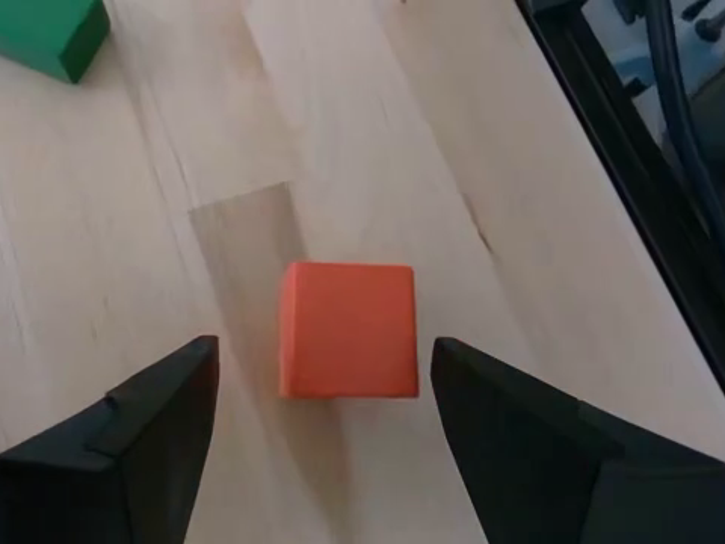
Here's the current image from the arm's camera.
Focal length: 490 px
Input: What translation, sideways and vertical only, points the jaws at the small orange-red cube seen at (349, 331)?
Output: Right 0.003 m / up 0.006 m
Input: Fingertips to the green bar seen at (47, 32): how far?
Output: Around 0.124 m
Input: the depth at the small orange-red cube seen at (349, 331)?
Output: Around 0.111 m
